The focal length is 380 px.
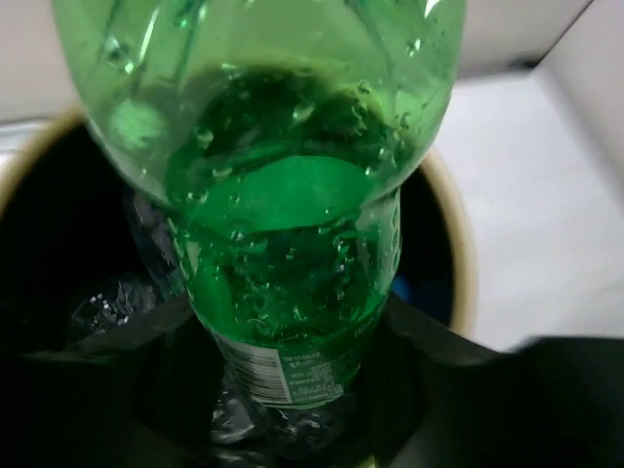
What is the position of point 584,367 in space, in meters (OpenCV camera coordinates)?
(0.024, 0.012, 0.034)

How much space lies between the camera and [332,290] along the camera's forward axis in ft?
0.27

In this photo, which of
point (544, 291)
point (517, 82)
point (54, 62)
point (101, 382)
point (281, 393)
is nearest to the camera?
point (101, 382)

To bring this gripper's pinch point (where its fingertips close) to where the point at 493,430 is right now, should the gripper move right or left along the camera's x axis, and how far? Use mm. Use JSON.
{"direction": "right", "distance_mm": 30}

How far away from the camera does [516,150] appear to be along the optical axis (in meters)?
0.54

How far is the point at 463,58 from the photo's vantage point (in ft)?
1.96

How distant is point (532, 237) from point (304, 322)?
499mm

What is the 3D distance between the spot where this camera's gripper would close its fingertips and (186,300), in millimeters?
51

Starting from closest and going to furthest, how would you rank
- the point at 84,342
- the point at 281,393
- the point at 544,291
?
the point at 84,342
the point at 281,393
the point at 544,291

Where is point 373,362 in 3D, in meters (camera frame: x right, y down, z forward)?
(0.019, 0.038, 0.118)

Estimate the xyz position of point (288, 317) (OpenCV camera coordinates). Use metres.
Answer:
(-0.005, 0.017, 0.082)

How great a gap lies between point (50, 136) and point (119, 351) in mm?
162

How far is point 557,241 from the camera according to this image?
1.617 ft

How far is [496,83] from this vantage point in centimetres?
59.1

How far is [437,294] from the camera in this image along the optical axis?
194 millimetres

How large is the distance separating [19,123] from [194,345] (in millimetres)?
526

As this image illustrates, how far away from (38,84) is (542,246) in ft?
2.11

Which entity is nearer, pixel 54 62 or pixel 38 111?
pixel 54 62

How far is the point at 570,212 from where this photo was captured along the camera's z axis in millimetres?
513

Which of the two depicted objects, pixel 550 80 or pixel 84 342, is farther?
pixel 550 80

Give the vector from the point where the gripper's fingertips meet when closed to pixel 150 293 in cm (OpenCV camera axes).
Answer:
(-8.7, 1.6, 7.1)

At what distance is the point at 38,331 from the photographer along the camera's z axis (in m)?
0.17

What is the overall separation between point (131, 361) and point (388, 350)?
6.0 centimetres

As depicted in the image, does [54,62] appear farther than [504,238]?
No

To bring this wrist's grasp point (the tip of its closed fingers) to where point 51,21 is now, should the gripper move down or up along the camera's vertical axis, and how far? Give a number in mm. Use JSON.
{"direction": "up", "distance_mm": 232}

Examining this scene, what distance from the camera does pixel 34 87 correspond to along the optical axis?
0.44 m

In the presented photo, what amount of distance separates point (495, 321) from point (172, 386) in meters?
0.44
